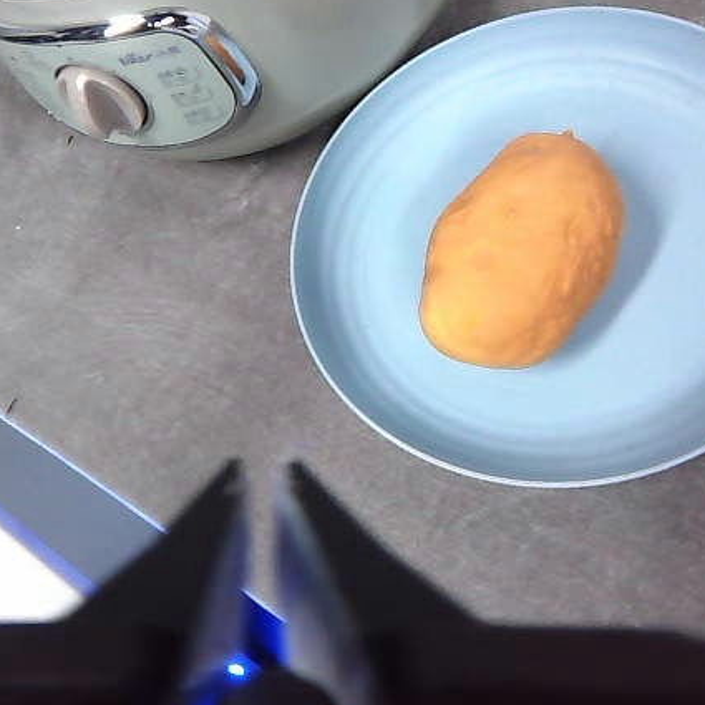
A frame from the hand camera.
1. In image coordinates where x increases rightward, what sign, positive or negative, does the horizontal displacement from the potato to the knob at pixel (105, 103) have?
negative
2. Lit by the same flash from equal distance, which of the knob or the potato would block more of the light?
the potato
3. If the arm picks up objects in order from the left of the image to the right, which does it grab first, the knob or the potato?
the knob
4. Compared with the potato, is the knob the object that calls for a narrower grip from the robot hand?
yes
